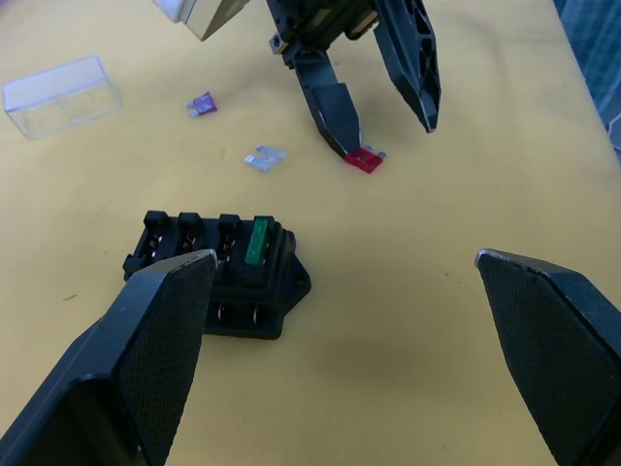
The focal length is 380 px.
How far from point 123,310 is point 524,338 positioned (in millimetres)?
80

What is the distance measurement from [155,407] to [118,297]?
0.02 metres

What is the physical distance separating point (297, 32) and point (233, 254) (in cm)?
13.1

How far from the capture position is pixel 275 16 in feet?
0.67

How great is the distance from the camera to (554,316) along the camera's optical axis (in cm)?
7.1

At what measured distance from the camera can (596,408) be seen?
6.1 centimetres

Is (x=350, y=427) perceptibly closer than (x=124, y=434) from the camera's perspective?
No

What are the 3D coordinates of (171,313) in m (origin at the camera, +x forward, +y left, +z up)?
(0.073, 0.027, -0.016)

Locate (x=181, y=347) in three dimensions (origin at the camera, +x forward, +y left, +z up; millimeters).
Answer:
(79, 27, -24)

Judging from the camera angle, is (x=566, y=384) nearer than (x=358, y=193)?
Yes

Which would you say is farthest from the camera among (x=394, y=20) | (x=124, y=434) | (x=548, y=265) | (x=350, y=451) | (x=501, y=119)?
(x=501, y=119)

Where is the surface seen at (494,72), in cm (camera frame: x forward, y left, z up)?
(26.2, -12.7, 11.0)

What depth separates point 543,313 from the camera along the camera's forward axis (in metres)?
0.07

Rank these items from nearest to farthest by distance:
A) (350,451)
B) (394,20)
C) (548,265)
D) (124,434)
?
(124,434), (548,265), (350,451), (394,20)

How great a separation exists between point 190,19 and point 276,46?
2.50 inches

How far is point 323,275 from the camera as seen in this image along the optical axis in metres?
0.18

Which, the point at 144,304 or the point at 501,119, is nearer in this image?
the point at 144,304

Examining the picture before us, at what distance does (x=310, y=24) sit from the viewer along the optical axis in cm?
20.2

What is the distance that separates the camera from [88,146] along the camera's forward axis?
0.819 ft

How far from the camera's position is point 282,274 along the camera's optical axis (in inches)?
6.14

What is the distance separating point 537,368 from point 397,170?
0.500 feet

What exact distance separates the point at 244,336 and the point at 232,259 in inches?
1.30

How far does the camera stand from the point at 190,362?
0.274ft
